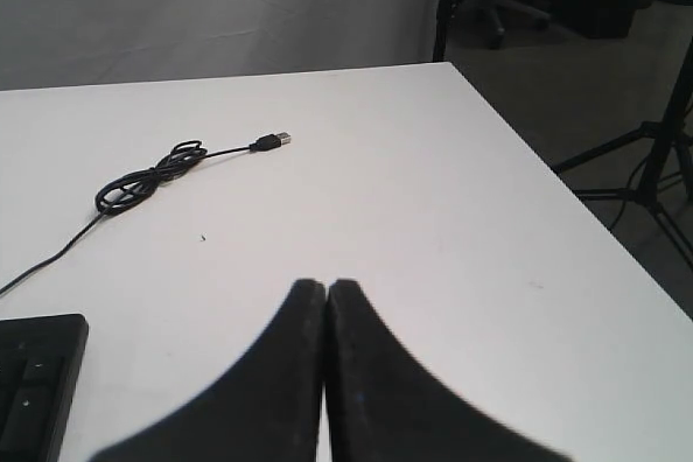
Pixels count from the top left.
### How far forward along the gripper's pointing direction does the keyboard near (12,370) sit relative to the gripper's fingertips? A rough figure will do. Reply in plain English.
The approach-axis offset between the TCP and the keyboard near (12,370) is 6 inches.

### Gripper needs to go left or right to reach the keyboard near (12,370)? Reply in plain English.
From the hand's current position, the keyboard near (12,370) is to the left.

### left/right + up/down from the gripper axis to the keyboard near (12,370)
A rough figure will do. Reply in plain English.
The sideways and vertical offset from the gripper's axis to the keyboard near (12,370) is 6 inches to the left and 4 inches down.

